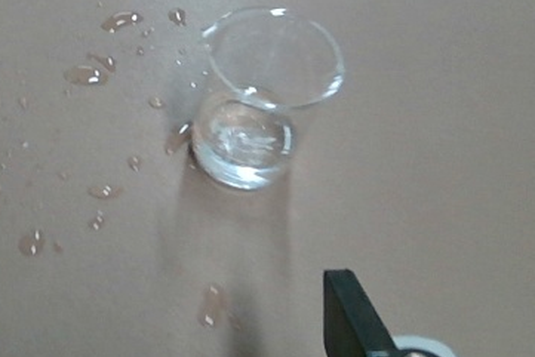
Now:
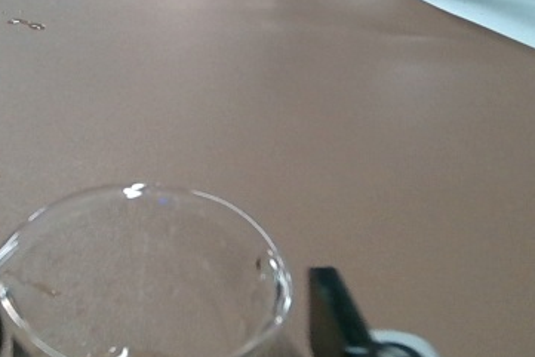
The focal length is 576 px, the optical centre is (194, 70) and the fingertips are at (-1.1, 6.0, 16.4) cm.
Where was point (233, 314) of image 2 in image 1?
[313, 85]
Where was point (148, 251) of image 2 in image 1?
[278, 44]
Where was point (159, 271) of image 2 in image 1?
[281, 55]
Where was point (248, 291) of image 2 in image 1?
[323, 77]
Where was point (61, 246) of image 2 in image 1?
[236, 31]
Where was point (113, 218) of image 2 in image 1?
[264, 24]
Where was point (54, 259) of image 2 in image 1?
[231, 37]
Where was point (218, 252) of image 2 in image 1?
[314, 54]
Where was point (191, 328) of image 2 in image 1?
[290, 85]
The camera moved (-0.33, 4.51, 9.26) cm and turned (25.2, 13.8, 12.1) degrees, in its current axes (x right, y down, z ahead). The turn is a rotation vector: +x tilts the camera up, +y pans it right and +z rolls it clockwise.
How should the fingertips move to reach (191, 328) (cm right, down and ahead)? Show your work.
Same point in image 1: (290, 85)
Lens distortion: small, but the shift is too small to rely on once the turn is undone
Depth: about 15.2 cm
Right of the camera = (x - centre x) * depth / focal length = (191 - 194) * 15.2 / 576 = -0.1 cm
Down from the camera = (y - centre y) * depth / focal length = (328 - 70) * 15.2 / 576 = 6.8 cm
Offset = (right, down, depth) - fingertips = (-0.1, 6.8, 15.2) - (-1.1, 6.0, 16.4) = (1.0, 0.8, -1.2) cm
Between the fingers? yes
